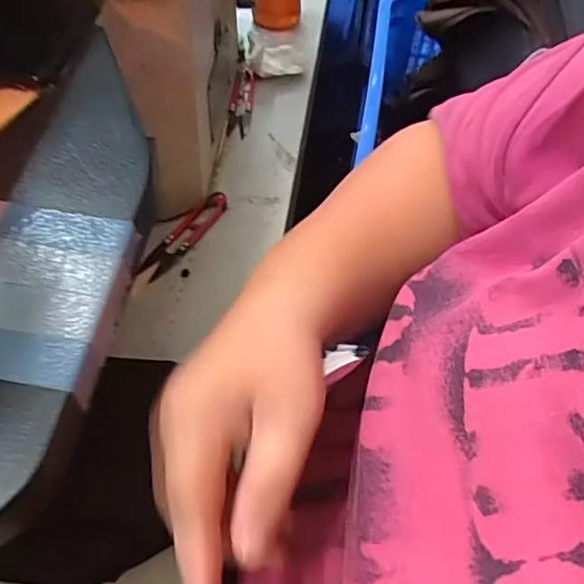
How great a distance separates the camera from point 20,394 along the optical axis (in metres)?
0.190

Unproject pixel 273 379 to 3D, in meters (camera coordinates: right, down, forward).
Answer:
(-0.008, 0.037, 0.237)

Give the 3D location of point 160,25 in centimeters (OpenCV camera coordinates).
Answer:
(-8.6, -17.3, 36.5)

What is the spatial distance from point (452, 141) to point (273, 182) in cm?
21.3

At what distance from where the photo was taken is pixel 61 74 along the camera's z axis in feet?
0.954

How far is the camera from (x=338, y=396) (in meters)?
0.319

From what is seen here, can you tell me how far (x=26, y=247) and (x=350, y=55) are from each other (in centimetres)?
79.3

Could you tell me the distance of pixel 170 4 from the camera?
35.9 cm

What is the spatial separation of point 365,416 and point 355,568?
6.3 centimetres

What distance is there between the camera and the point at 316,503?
28.7 cm

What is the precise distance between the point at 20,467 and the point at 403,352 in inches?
6.48

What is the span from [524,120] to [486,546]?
0.628 feet

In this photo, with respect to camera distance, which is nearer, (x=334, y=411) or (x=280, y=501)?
(x=280, y=501)

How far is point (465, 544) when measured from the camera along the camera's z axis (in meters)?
0.208

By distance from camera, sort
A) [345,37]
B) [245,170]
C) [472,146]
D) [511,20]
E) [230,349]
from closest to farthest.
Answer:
[230,349] < [472,146] < [245,170] < [511,20] < [345,37]

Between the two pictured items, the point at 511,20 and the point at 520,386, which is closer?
the point at 520,386

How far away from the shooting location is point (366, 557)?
22.5 centimetres

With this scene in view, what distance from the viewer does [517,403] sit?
0.216 metres

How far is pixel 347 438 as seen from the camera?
308 millimetres

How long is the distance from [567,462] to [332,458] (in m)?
0.131

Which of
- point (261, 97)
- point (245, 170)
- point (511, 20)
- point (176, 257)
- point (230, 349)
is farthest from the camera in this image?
point (511, 20)

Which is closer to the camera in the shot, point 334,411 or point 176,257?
point 334,411

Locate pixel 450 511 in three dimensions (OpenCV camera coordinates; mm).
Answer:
(61, 84, 217)
